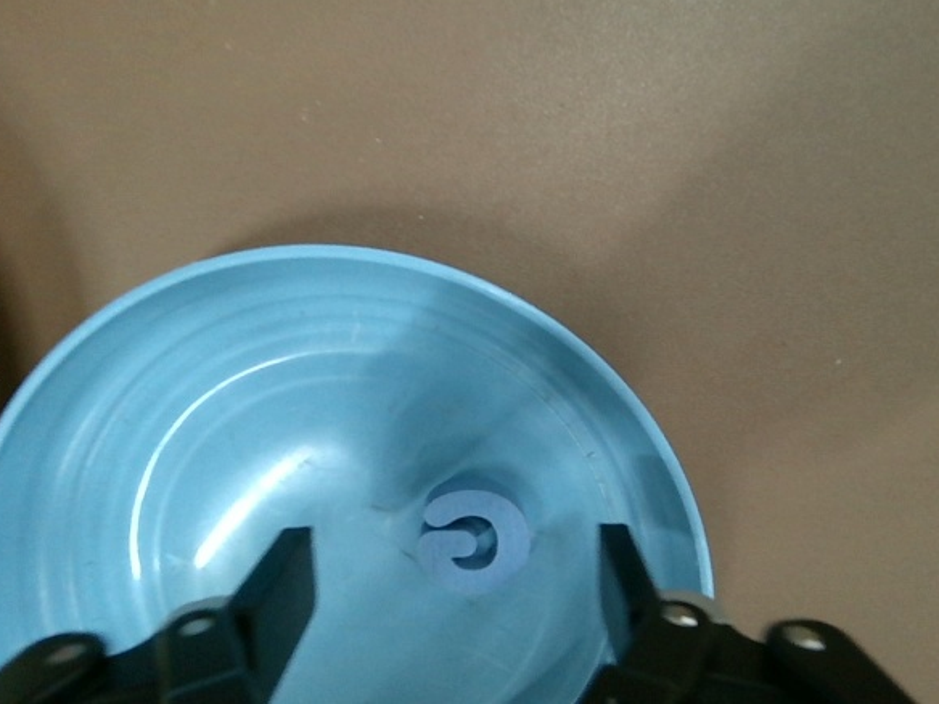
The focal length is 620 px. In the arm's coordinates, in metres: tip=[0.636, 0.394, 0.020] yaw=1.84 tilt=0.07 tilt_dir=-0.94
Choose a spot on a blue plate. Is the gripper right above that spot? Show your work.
Blue plate: at (380, 399)
Spot straight below the gripper: (458, 530)
Gap right in the picture ≈ -0.022 m
Gap up in the picture ≈ 0.035 m
Picture right, in the arm's axes = (cos(yaw), sin(yaw)) = (cos(1.84), sin(1.84)) = (-0.266, 0.964)
Picture up, in the arm's axes = (-sin(yaw), cos(yaw)) = (-0.964, -0.266)
Move = gap right × picture right + gap up × picture up = -0.022 × (-0.266, 0.964) + 0.035 × (-0.964, -0.266) = (-0.028, -0.031) m
Target = tip + move = (0.636, 0.394) + (-0.028, -0.031) = (0.608, 0.363) m
Distance to move = √((-0.028)² + (-0.031)²) = 0.042 m
Lined up (within 0.02 m)? 0.042 ≥ 0.02, so no
